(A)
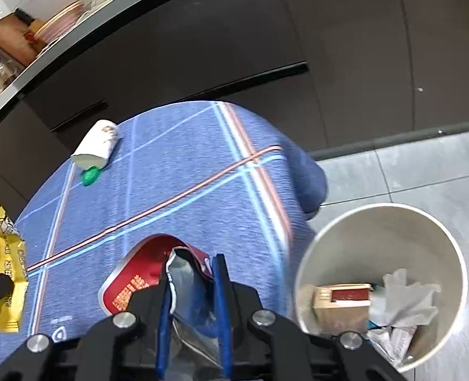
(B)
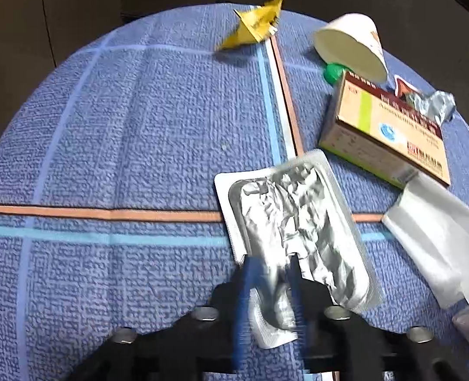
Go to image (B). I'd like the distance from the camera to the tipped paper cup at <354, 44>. 224 mm.
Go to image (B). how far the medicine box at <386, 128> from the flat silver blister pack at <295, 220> 101 mm.
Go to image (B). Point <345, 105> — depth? 175 mm.
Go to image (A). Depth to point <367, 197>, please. 866 mm.
